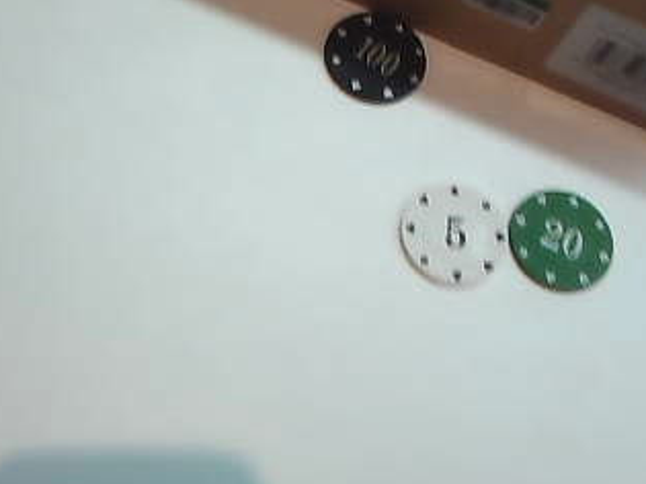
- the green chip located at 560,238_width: 3.9 centimetres
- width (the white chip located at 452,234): 3.8 centimetres
